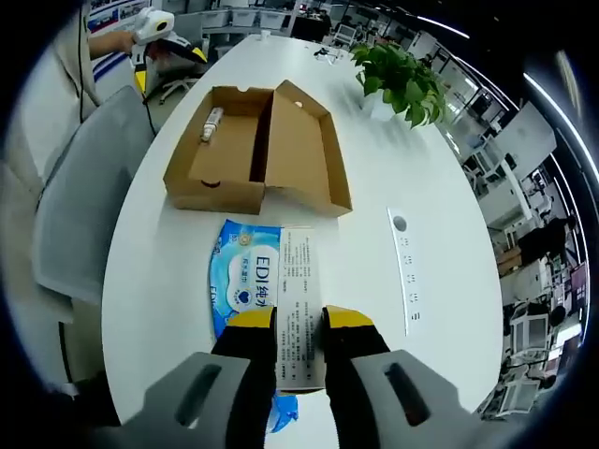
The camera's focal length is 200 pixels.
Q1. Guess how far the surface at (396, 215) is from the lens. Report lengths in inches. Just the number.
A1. 16.6

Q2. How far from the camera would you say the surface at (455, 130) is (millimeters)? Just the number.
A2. 3130

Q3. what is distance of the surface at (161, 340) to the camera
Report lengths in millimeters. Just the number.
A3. 202

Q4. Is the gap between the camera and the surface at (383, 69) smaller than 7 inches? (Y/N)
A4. N

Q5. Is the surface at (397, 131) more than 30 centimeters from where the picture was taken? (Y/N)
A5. Y

